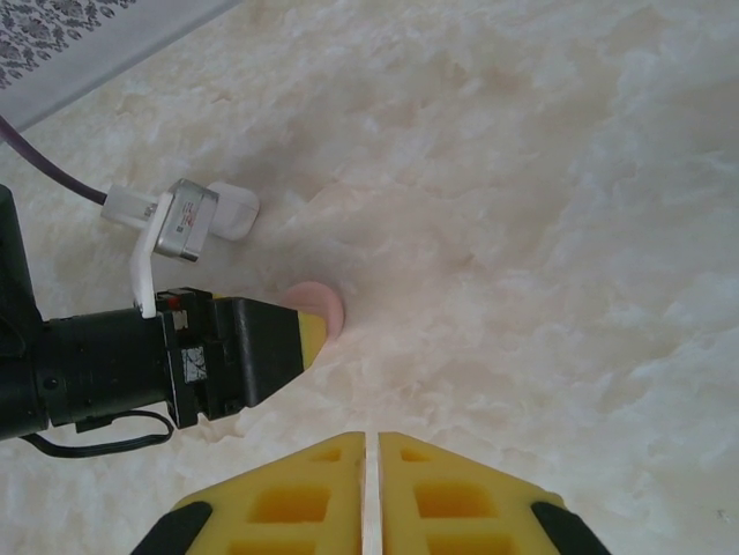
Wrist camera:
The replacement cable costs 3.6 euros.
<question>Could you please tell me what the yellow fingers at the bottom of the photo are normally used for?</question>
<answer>Gripping and holding objects.</answer>
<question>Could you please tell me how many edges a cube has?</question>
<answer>A cube has twelve edges.</answer>
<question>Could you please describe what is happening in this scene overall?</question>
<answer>A black robot arm with a yellow-tipped gripper reaches in from the left towards a round pink object on a pale, cream-coloured surface with a mottled look. A small camera-like device with a purple cable is mounted on the arm, and another pair of yellow gripper fingers is visible at the bottom edge. A grey and white patterned area shows in the top left corner.</answer>
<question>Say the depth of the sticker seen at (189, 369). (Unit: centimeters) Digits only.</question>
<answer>22.6</answer>
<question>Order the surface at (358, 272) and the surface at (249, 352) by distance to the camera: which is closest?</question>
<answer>surface at (249, 352)</answer>
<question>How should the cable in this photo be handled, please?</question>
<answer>Gently, without pulling or kinking it.</answer>
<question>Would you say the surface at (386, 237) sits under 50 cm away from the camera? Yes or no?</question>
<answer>yes</answer>
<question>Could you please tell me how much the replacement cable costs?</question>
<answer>The replacement cable costs 3.6 euros.</answer>
